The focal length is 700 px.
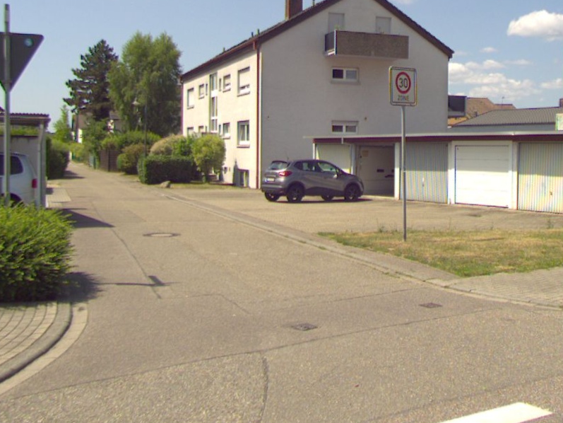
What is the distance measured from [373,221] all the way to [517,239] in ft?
18.2

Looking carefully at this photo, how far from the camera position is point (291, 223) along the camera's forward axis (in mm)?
16691

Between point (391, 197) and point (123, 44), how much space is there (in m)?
45.3

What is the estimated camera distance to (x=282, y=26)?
115ft

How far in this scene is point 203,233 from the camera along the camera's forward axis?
14674mm

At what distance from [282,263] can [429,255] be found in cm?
230

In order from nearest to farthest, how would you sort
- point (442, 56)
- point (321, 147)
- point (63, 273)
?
point (63, 273)
point (321, 147)
point (442, 56)

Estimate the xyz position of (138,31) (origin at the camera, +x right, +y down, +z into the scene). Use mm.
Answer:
(-13173, -16009, 64549)

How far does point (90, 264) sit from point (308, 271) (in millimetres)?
3174

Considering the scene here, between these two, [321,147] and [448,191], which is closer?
[448,191]

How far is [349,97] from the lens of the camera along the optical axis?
3661 centimetres

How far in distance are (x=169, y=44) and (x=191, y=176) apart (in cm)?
2605

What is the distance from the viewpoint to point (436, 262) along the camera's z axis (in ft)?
34.0

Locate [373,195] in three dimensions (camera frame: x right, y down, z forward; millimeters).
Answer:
(3773, -632, 28397)

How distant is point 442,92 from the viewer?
38371 mm

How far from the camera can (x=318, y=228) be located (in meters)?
15.8

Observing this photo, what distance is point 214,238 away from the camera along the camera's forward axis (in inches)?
545

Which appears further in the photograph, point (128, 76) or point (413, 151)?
point (128, 76)

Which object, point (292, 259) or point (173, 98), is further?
point (173, 98)

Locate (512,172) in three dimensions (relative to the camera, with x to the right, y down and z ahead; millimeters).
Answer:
(7580, -1235, 22549)

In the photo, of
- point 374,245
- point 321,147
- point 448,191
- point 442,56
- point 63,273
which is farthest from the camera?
point 442,56

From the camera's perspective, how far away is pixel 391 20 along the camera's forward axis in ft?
122

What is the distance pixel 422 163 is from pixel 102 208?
38.4 ft
